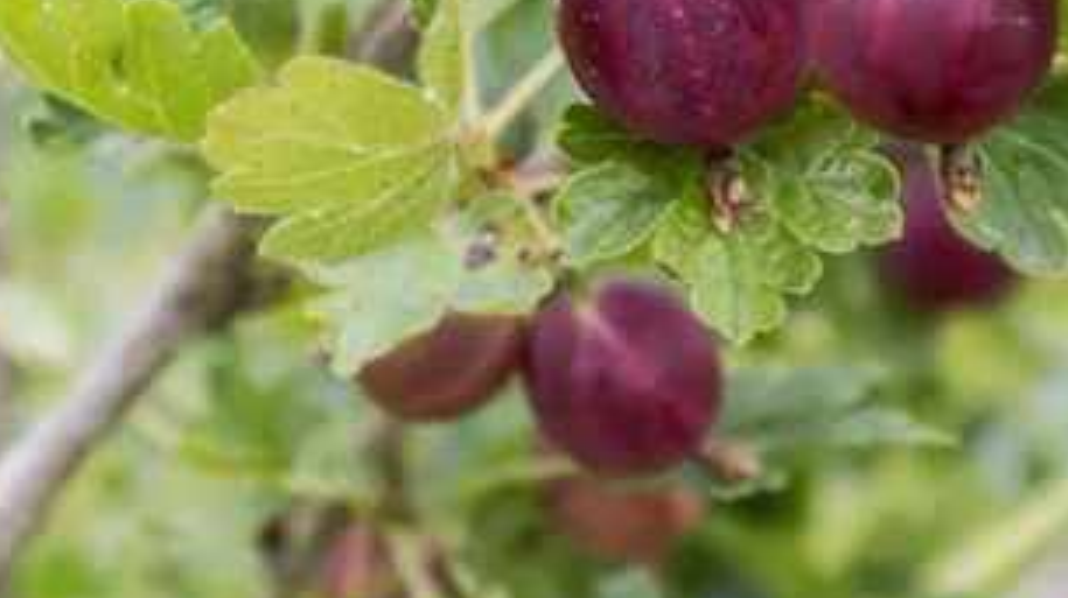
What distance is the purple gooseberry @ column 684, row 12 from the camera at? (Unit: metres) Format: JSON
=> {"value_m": 0.225}
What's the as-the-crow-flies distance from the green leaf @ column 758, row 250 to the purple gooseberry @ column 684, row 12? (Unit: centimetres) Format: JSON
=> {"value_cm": 1.9}
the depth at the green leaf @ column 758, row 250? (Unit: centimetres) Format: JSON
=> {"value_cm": 23.4}
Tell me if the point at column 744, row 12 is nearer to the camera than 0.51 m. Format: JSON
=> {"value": true}
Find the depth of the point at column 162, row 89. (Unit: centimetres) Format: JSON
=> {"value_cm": 24.6}
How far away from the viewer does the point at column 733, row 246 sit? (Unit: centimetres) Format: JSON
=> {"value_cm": 23.4}
